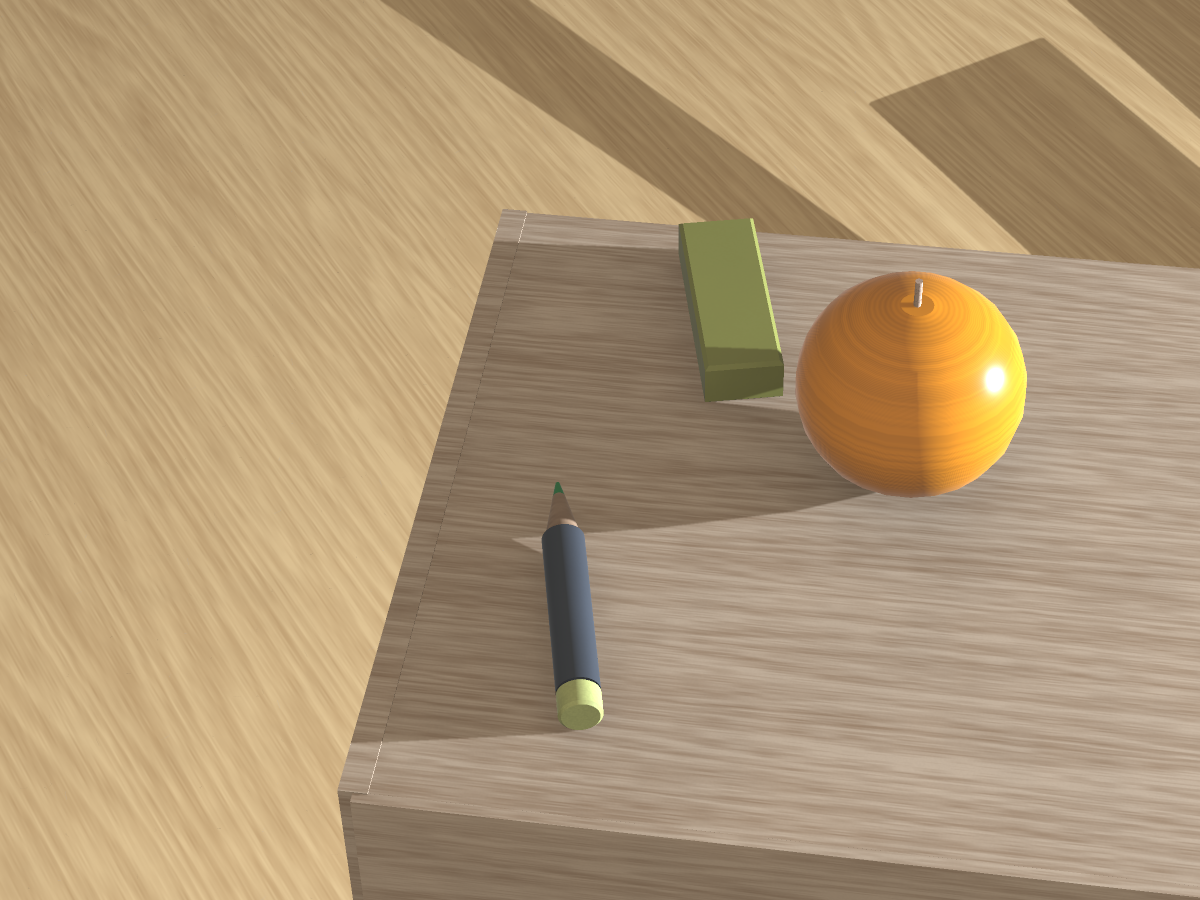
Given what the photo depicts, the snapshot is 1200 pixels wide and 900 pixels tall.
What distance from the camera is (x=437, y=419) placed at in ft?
9.970

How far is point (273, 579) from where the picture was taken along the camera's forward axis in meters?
2.864

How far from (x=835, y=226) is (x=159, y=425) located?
87.2 centimetres

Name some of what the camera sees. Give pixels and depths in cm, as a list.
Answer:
- marker (571, 619): 84.0 cm

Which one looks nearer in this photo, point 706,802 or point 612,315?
point 706,802

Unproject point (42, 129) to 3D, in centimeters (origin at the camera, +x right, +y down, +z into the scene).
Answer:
(-73.0, -42.0, 344.7)

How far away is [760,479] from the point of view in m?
0.903

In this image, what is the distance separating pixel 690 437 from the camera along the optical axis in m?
0.919

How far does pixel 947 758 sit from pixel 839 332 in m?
0.145

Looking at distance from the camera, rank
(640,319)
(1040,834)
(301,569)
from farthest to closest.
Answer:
(301,569) > (640,319) > (1040,834)

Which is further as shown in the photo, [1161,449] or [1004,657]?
[1161,449]

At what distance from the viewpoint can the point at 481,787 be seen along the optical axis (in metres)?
0.810

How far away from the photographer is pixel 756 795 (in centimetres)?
80.6

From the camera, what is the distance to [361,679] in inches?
108.62

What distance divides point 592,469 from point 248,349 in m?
2.265

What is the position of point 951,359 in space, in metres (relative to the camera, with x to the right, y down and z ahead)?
(0.113, -0.029, 0.848)

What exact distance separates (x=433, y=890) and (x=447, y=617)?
0.089 metres

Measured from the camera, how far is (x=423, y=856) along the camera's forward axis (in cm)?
82.1
